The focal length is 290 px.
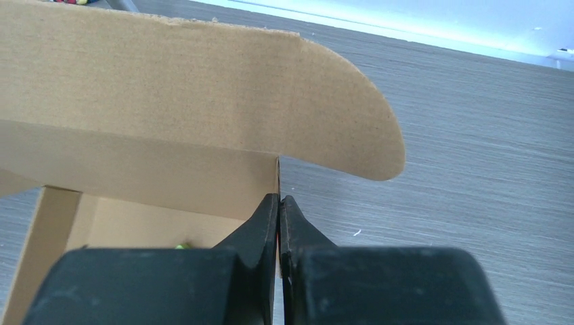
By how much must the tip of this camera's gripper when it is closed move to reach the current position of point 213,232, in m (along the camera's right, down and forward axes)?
(-0.085, 0.065, 0.218)

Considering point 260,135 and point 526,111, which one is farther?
point 526,111

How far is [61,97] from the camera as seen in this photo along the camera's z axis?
0.111 meters

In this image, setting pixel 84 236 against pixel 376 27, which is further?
pixel 376 27

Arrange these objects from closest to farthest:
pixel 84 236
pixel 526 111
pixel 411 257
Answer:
pixel 411 257 → pixel 84 236 → pixel 526 111

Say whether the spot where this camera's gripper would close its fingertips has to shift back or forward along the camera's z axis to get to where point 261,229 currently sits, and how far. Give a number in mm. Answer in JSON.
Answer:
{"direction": "back", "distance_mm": 52}

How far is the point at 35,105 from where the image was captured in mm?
113

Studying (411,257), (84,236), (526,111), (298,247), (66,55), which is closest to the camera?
(411,257)

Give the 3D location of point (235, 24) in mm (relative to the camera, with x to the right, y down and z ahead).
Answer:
(-74, -222, 456)

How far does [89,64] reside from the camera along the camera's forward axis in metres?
0.104

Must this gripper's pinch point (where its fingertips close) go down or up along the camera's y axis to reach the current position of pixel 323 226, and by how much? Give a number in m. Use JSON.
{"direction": "down", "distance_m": 0.061}

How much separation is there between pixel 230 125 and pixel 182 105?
19 mm

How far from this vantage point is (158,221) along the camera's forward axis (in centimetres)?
37.0

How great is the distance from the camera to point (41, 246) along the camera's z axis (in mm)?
340

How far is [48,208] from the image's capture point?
1.122 feet

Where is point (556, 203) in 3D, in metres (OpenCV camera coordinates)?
(0.377, 0.052, 0.400)

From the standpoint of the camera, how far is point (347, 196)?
39.4 cm

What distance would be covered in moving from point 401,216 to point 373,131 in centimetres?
31.8

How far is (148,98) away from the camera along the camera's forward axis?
0.361 ft

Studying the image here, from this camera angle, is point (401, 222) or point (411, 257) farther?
point (401, 222)

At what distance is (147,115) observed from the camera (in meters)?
0.114

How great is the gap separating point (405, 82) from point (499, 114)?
147 millimetres

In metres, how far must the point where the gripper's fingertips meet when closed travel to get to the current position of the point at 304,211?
0.244

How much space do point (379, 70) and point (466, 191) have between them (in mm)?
213

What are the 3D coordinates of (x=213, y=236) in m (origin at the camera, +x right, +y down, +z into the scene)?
(-0.087, 0.088, 0.366)

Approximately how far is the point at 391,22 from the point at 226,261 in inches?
20.08

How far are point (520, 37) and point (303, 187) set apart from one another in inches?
15.78
